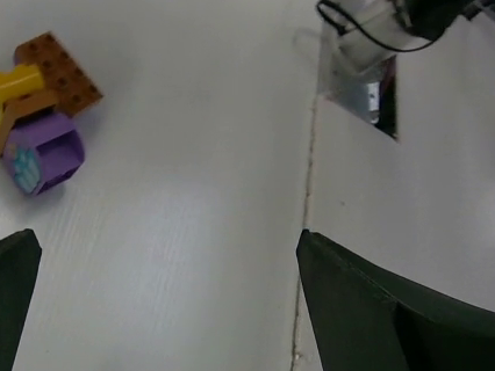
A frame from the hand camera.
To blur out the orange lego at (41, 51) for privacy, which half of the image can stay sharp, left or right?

Right.

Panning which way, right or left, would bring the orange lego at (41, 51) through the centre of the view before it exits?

Left.

